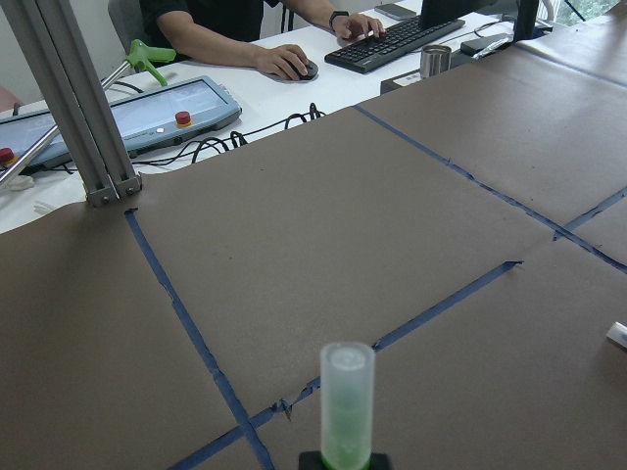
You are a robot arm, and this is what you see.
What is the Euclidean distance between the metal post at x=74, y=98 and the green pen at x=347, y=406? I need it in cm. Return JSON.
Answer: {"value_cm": 50.6}
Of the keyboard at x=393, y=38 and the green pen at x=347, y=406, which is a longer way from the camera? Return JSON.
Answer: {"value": "keyboard"}
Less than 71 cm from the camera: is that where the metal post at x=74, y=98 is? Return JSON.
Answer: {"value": true}
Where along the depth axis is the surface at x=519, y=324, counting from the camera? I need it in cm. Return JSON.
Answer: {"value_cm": 42.2}
